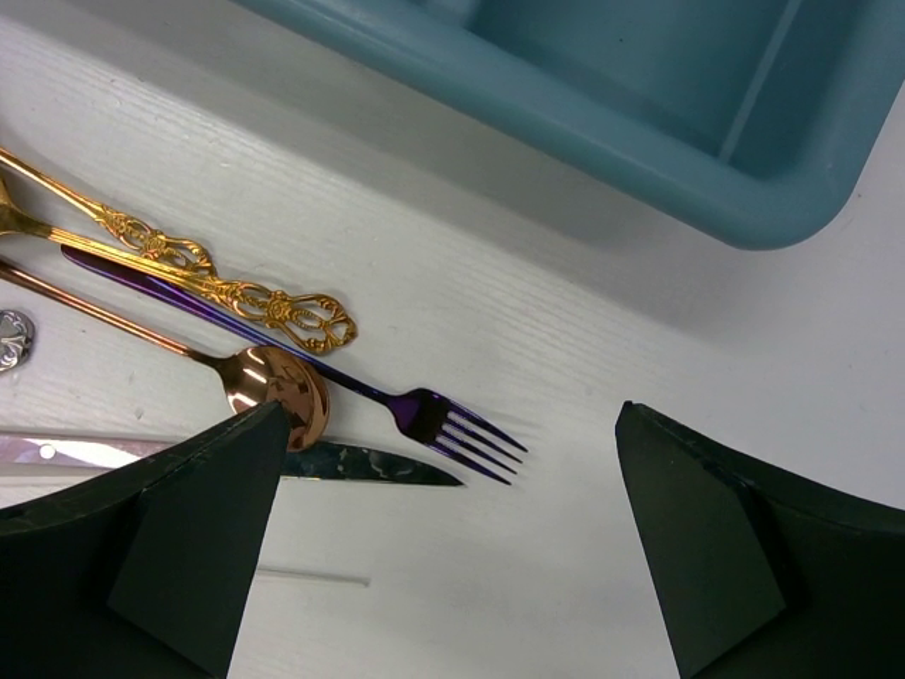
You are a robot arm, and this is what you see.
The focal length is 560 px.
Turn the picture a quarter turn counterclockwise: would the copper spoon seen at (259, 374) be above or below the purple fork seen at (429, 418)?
Below
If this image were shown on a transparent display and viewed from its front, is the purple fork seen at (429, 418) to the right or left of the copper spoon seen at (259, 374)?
Right
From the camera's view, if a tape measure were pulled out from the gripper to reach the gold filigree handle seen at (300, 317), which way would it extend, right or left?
Left
